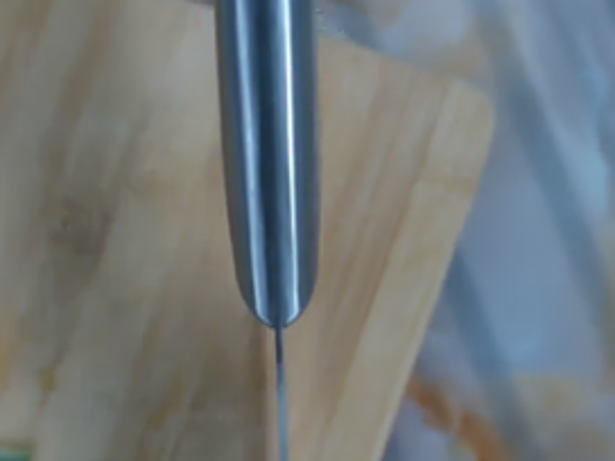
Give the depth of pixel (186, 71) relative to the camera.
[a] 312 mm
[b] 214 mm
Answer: a
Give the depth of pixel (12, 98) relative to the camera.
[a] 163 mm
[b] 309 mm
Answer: b
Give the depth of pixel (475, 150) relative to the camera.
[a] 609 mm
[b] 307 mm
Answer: b
